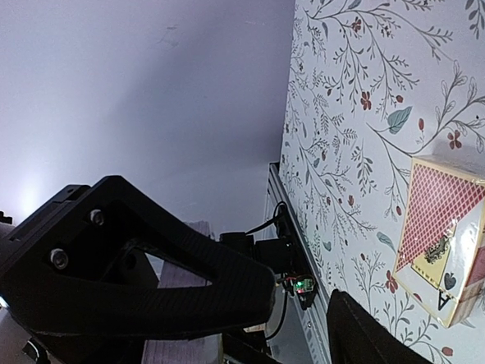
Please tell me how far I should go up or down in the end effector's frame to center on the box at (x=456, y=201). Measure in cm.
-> Up by 1.9 cm.
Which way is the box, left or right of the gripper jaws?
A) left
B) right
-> B)
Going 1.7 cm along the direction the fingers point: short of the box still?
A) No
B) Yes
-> B)
